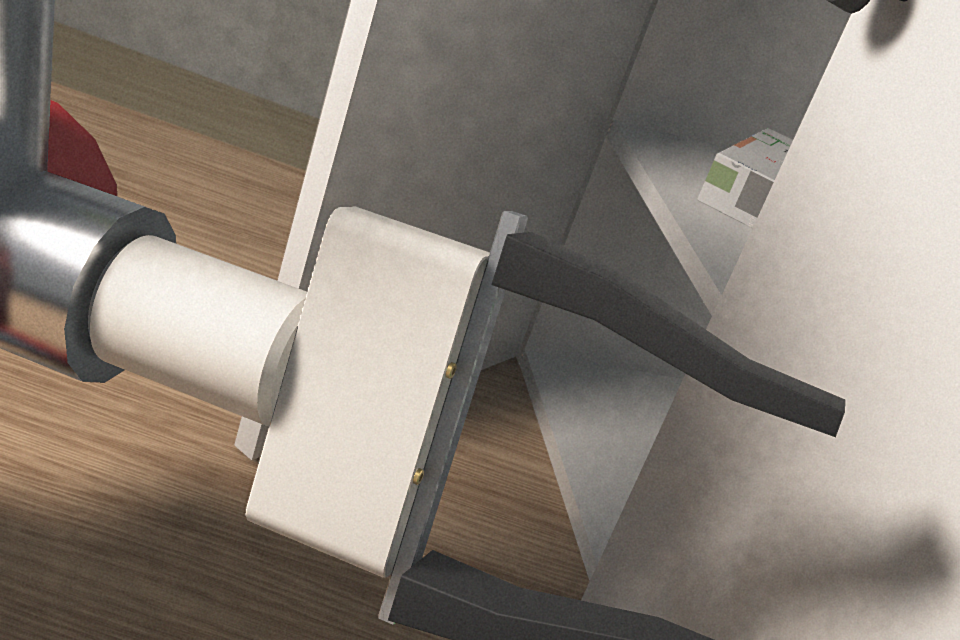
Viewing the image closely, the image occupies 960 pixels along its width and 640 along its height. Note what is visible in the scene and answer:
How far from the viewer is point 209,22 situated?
3.43 metres

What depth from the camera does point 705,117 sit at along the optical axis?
75.4 cm

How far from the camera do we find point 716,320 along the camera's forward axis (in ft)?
1.78

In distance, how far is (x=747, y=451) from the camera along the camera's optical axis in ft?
1.63

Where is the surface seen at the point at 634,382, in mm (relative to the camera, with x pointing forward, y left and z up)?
(832, -102, -41)

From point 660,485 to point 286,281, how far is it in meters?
0.20

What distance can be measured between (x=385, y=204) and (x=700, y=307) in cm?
28.6

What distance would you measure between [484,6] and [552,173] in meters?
0.16

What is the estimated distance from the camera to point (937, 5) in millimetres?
429

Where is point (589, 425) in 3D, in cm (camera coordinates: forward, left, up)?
(76.8, -6.7, -6.4)

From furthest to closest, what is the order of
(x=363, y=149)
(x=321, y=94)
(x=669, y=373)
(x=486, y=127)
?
(x=321, y=94), (x=669, y=373), (x=486, y=127), (x=363, y=149)

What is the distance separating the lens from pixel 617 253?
2.610 feet

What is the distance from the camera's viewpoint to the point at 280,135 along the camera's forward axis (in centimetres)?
331.2

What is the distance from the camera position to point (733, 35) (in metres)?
0.73

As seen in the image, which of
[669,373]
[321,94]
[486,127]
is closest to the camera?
[486,127]

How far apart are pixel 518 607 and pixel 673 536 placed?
18.4 centimetres

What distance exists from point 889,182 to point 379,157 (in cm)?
25.0

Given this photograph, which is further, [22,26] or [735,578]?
[735,578]

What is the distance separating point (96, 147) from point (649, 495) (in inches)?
11.27

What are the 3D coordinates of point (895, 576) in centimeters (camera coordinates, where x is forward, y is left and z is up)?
(39.6, -13.1, -8.1)

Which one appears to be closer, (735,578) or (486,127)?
(735,578)

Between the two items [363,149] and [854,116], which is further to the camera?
[363,149]

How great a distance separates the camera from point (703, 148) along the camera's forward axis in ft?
2.46
